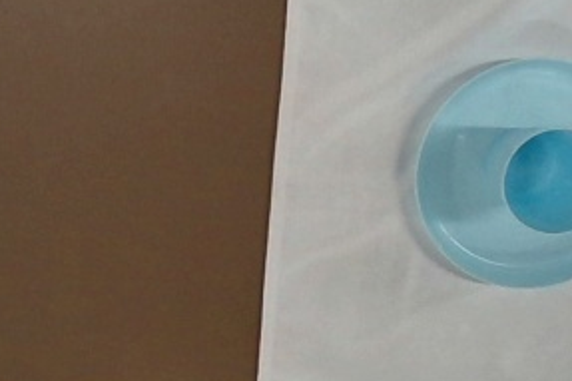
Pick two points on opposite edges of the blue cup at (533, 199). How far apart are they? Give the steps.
Actual span: about 18.2 cm
Opposite edges: (533, 60), (533, 286)
Apparent span = 286 - 60 = 226 px
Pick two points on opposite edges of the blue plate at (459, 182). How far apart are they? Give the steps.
Actual span: about 18.4 cm
Opposite edges: (533, 58), (533, 286)
Apparent span = 286 - 58 = 228 px
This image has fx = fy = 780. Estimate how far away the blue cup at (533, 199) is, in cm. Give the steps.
Distance = focal length * actual span / apparent span = 780 * 18.2 / 226 = 62.8 cm
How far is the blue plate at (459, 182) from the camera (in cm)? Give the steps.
Distance = focal length * actual span / apparent span = 780 * 18.4 / 228 = 62.9 cm
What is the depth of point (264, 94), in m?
0.621
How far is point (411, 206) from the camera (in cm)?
63.3
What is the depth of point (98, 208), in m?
0.648
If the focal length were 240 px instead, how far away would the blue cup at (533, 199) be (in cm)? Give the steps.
Distance = focal length * actual span / apparent span = 240 * 18.2 / 226 = 19.3 cm
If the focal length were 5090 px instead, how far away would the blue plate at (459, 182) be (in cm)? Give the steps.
Distance = focal length * actual span / apparent span = 5090 * 18.4 / 228 = 410.8 cm
